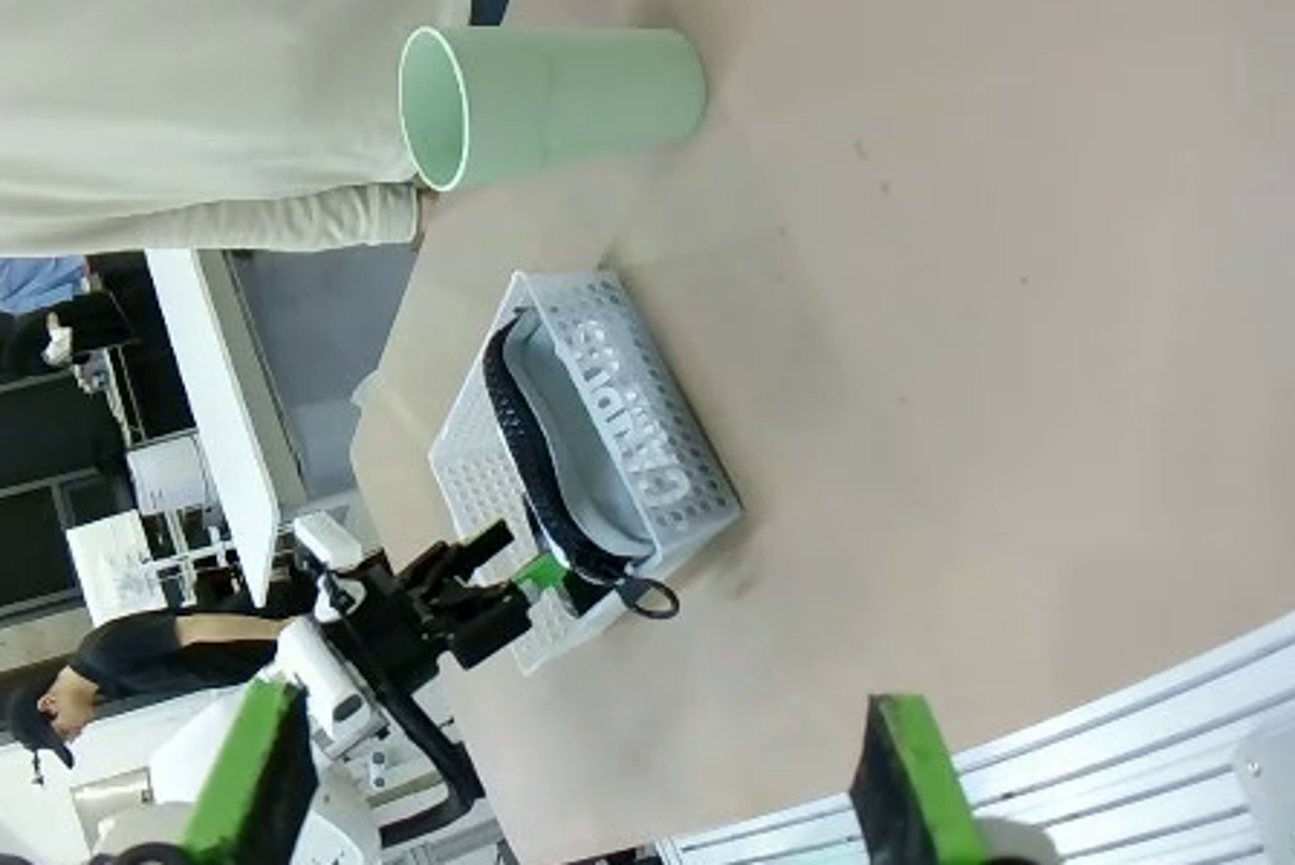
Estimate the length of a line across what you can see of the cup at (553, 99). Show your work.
True size: about 6.8 cm
Opposite edges: (553, 30), (553, 166)
Size in the image = 166 - 30 = 136 px
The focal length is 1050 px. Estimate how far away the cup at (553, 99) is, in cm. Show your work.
Distance from the camera = focal length * true size / size in the image = 1050 * 6.8 / 136 = 52.5 cm
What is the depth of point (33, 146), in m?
0.714
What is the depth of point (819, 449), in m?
0.542
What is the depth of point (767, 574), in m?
0.604
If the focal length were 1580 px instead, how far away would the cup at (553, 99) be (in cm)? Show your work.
Distance from the camera = focal length * true size / size in the image = 1580 * 6.8 / 136 = 79.0 cm
